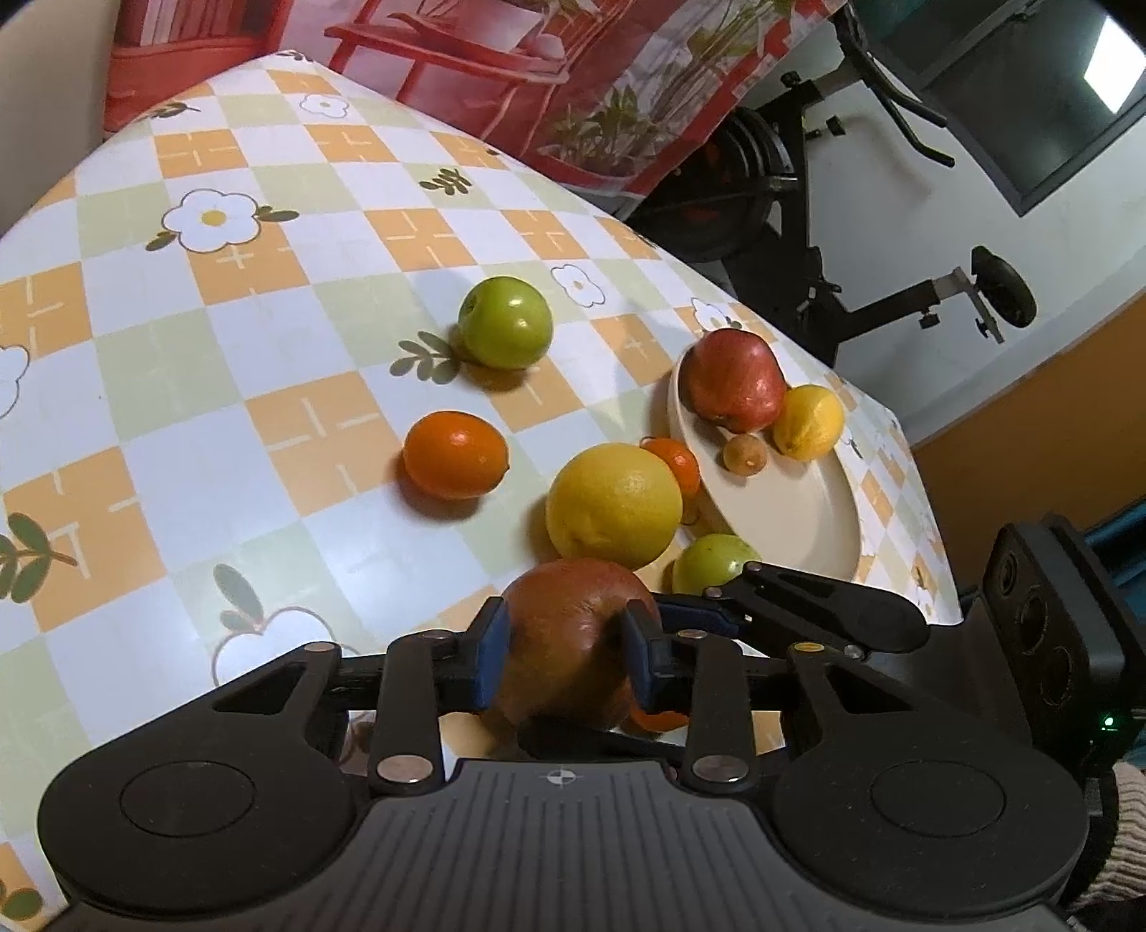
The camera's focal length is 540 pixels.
Mirror this picture across its horizontal midline: is the beige plate @ (797, 515) now left or right of centre?
right
In a left-to-right mirrored copy of this picture, which half holds the part of the beige plate @ (797, 515): left or right?
left
